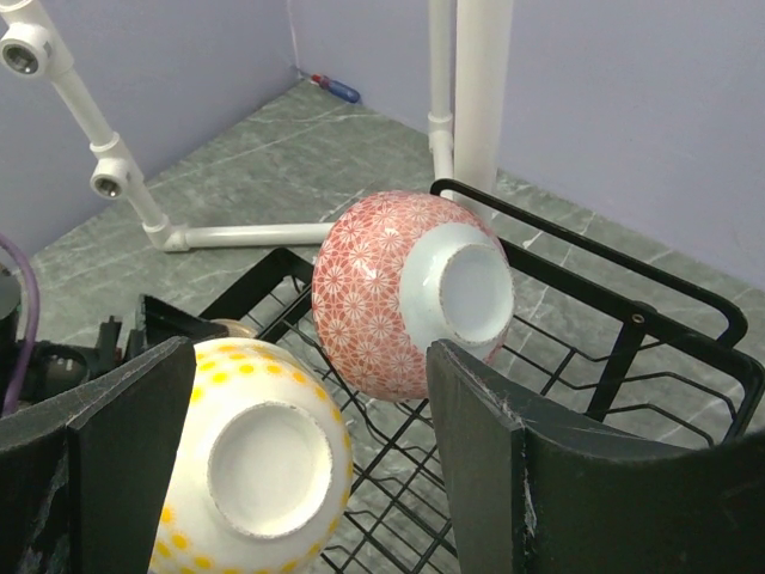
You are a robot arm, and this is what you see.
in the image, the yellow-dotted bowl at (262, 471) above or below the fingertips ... below
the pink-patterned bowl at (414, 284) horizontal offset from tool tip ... 0.043 m to the right
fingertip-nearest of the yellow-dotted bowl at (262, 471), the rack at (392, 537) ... the yellow-dotted bowl
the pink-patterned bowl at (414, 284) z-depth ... 0.234 m
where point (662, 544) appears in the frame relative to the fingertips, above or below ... below
